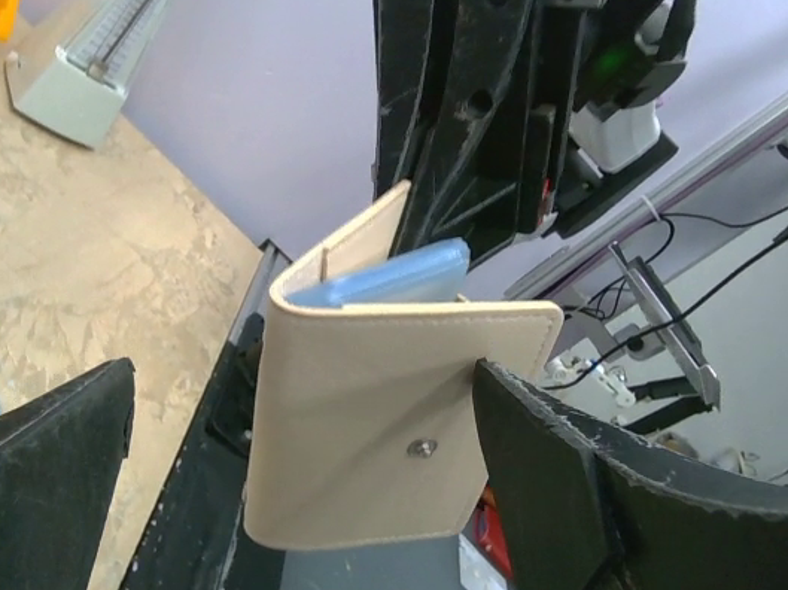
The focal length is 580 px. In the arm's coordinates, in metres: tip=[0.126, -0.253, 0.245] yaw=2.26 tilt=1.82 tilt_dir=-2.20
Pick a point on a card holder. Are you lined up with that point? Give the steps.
Card holder: pixel (368, 455)
Where the gripper would land if it went straight down: (300, 373)
Gap right in the picture ≈ 0.028 m
Gap up in the picture ≈ -0.006 m
Picture right, in the arm's axes = (cos(yaw), sin(yaw)) = (cos(2.26), sin(2.26)) = (-0.636, 0.772)
Picture up, in the arm's axes = (-sin(yaw), cos(yaw)) = (-0.772, -0.636)
Move = gap right · picture right + gap up · picture up = 0.028 · (-0.636, 0.772) + (-0.006) · (-0.772, -0.636) = (-0.013, 0.025) m
Goal = tip + move = (0.126, -0.253) + (-0.013, 0.025) = (0.113, -0.228) m
Length of the move = √((-0.013)² + 0.025²) = 0.028 m
Lined up (within 0.02 m)? 0.028 ≥ 0.02, so no
